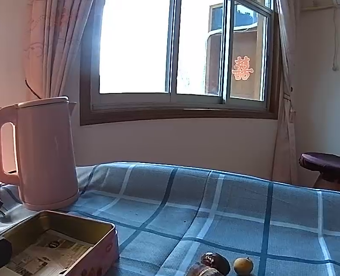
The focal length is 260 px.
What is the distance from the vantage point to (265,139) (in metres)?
2.33

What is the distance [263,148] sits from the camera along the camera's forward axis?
233.1cm

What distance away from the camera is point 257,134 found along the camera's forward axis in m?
2.23

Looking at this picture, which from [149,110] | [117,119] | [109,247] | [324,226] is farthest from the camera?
[149,110]

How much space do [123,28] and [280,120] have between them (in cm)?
168.3

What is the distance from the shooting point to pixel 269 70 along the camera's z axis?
2.31 metres

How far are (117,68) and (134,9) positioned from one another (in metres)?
0.40

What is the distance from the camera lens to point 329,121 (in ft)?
7.43

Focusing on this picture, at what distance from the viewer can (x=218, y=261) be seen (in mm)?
285

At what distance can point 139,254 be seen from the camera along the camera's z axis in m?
0.35

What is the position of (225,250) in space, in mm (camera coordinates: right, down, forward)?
(83, 166, 361)

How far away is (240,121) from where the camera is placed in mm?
2057

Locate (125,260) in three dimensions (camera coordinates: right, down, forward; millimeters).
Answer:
(-66, 167, 333)

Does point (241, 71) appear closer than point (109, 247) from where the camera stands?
No

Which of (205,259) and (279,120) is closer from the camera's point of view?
(205,259)

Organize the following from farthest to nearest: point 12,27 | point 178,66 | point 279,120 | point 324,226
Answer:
point 279,120
point 178,66
point 12,27
point 324,226

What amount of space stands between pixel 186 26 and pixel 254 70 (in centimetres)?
88.2

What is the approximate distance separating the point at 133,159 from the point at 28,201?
1.00 metres

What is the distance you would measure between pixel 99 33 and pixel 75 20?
21.8cm

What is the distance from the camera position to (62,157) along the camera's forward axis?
1.715 ft

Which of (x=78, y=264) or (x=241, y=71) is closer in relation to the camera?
(x=78, y=264)

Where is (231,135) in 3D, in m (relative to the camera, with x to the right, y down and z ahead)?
(0.470, -0.026, 2.008)

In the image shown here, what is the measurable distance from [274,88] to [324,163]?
2.896 feet
